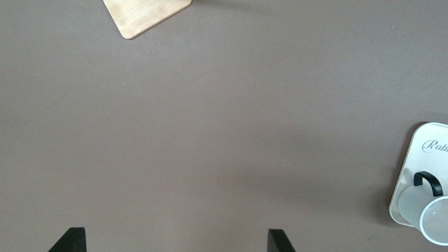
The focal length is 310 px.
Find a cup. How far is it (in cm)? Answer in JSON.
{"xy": [418, 210], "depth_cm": 57.8}
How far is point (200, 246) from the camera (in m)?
0.70
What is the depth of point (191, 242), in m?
0.70
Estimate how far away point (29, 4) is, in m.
0.65
